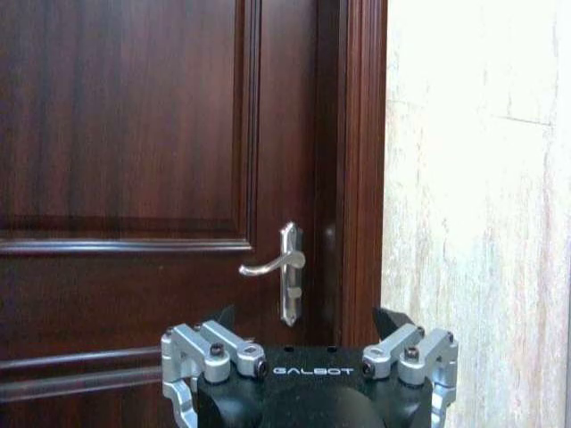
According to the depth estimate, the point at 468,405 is 0.56 meters from the camera.
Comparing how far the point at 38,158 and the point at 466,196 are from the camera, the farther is the point at 466,196.
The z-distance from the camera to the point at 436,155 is 0.53 meters.
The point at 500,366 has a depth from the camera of 0.58 meters.
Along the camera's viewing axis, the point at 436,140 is 0.53 meters out.
